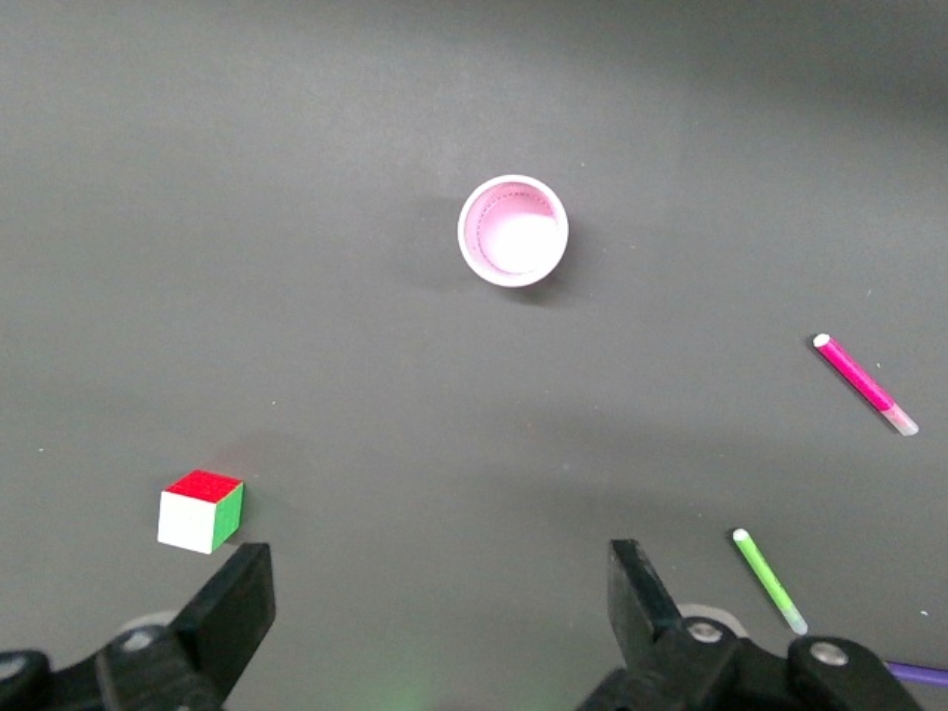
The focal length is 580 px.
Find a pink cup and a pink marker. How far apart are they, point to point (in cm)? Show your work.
Pink cup: pixel (514, 231), depth ≈ 54.7 cm
Pink marker: pixel (867, 382), depth ≈ 53.9 cm
Difference in the image plane ≈ 36.3 cm
Depth difference = 54.7 - 53.9 = 0.8 cm
Distance = √(difference in the image plane² + depth difference²) = √(36.3² + 0.8²) = 36.3 cm
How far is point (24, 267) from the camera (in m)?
0.625
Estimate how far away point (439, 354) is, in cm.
59.2
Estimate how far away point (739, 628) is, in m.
0.610
